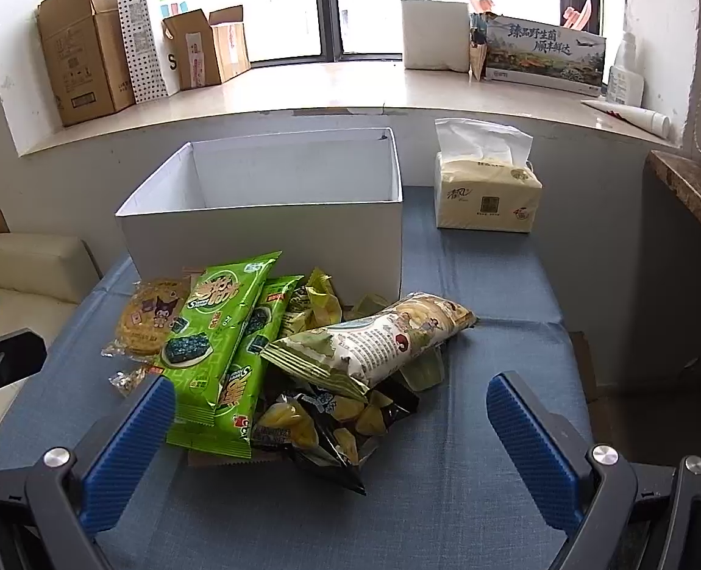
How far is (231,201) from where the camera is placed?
530 mm

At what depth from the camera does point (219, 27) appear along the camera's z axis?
733 millimetres

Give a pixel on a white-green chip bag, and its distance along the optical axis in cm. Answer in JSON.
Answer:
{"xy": [384, 341], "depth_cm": 23.6}

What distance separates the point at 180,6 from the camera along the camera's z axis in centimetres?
74.0

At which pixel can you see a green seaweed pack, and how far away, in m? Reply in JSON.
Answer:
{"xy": [213, 329], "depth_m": 0.259}

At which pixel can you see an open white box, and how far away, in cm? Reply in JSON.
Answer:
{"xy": [268, 238], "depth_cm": 33.1}

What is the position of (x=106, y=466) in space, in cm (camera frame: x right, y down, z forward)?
(-5.5, 4.2, 6.5)

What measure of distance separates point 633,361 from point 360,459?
0.93 meters

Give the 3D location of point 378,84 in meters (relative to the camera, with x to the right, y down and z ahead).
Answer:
(0.058, -0.385, 0.649)

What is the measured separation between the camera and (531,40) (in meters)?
0.62

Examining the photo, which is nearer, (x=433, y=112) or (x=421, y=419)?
(x=421, y=419)

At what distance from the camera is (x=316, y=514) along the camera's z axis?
228 millimetres

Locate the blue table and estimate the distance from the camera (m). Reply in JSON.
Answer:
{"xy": [396, 518], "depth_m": 0.223}

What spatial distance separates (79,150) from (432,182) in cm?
72.5

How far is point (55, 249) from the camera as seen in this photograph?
73.2 cm

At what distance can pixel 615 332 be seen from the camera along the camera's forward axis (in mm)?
726

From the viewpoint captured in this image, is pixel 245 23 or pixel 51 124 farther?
pixel 245 23

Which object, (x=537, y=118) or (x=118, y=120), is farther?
(x=118, y=120)

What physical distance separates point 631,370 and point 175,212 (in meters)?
1.11

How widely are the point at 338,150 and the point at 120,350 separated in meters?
0.36

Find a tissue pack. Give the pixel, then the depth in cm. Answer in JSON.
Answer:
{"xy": [487, 198], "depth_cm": 44.1}

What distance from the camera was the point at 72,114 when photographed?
0.74 m
